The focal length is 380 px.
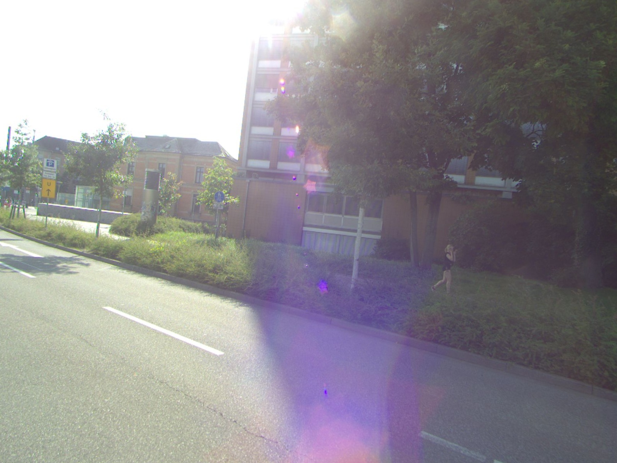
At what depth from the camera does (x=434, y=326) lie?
249 inches

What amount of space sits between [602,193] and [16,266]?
15.1m

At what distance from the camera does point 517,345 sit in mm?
5651

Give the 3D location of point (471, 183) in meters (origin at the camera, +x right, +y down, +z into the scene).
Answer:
(15.86, -4.47, 37.46)

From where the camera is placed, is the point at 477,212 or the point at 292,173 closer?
the point at 477,212

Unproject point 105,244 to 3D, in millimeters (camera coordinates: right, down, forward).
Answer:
(-7174, 450, 13314)

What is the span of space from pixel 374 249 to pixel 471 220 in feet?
21.0

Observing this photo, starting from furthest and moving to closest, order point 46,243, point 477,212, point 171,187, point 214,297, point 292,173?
point 292,173 > point 171,187 > point 477,212 > point 46,243 > point 214,297

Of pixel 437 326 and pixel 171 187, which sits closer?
pixel 437 326

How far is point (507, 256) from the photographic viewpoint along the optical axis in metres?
21.9

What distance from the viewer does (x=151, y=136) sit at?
6291 cm

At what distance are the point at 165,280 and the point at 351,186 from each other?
5.63 m

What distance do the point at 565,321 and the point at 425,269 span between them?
10703mm

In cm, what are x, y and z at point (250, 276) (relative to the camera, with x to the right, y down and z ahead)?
(-135, 101, 886)

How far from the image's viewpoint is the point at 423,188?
7239mm

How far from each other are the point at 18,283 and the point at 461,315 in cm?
820

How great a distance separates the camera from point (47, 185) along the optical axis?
18.7 meters

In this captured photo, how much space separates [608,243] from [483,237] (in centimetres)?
585

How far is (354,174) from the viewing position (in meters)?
8.05

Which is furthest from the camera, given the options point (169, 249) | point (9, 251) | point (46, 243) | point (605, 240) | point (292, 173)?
point (292, 173)

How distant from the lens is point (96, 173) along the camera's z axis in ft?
46.2

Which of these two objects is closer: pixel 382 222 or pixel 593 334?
pixel 593 334

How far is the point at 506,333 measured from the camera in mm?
5893
